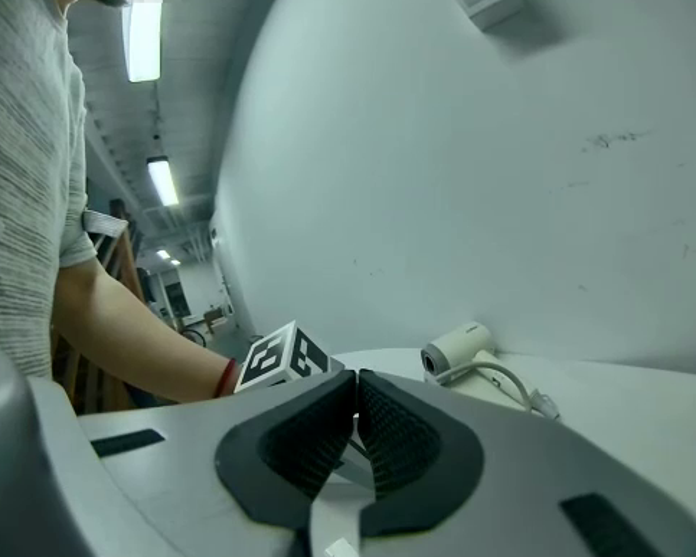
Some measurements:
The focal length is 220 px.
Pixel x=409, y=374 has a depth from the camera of 393 millimetres.
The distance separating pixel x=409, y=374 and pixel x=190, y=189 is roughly 3468 millimetres.
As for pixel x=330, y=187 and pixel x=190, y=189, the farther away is pixel x=190, y=189.
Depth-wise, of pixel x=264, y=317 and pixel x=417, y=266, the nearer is pixel x=417, y=266.
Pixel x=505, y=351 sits 338 millimetres from the camera.
